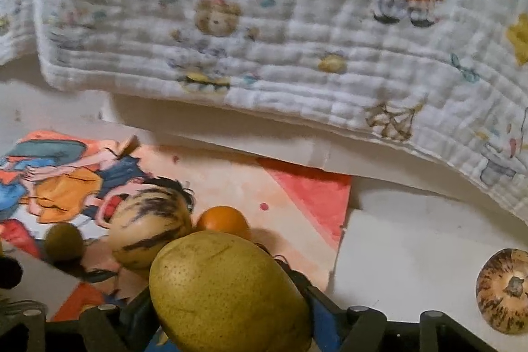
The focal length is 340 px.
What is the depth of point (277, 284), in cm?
11.4
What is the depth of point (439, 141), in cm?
18.2
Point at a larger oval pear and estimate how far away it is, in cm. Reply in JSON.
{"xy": [230, 300], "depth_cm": 10.6}
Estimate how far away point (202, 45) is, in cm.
20.8
